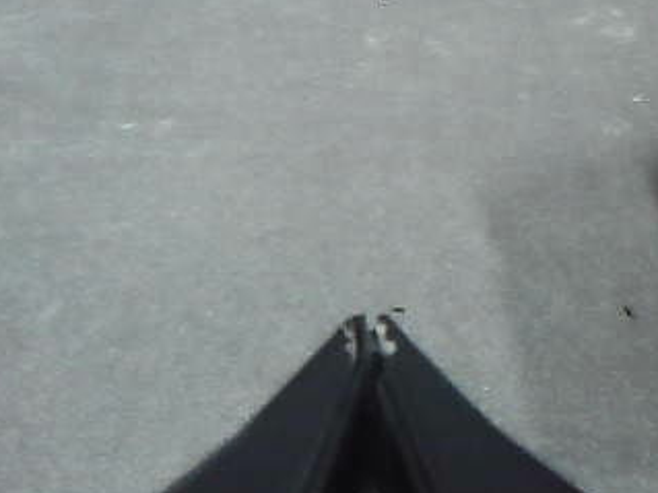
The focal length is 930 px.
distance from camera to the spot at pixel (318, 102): 41.1 cm
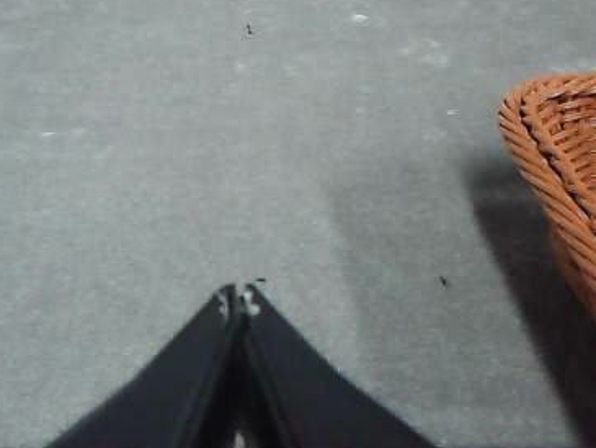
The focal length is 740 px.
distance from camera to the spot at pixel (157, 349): 27.8 cm
